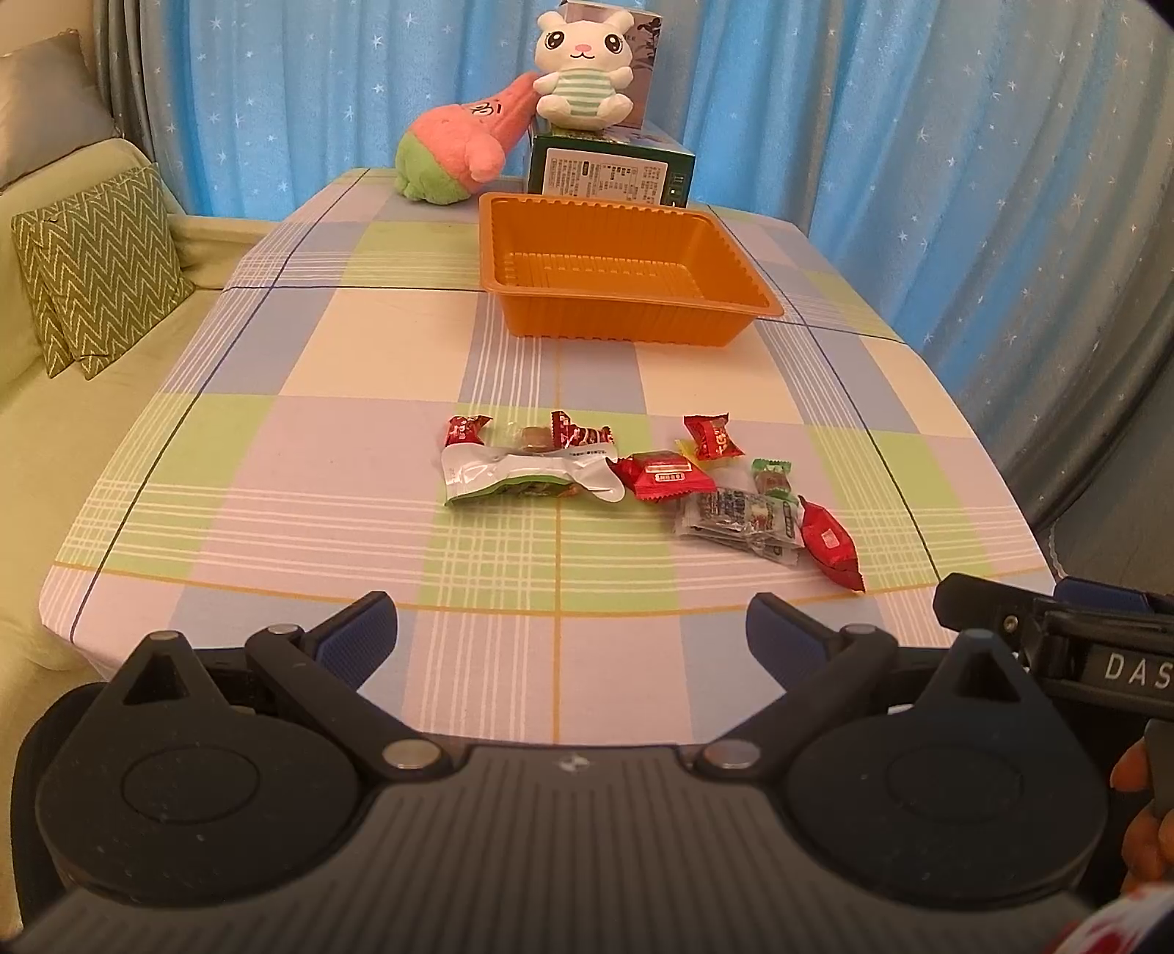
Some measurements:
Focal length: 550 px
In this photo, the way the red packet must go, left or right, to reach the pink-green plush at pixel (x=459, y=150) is left.
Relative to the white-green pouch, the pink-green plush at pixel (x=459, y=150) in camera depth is farther.
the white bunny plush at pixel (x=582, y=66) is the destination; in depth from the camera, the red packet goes farther
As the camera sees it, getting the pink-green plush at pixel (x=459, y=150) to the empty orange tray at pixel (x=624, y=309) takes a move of 191 millimetres to the right, 276 millimetres down and 165 millimetres back.
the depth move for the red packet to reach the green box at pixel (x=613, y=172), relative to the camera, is farther
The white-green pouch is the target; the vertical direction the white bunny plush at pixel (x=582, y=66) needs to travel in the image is down.
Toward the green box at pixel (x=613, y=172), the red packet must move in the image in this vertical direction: up.
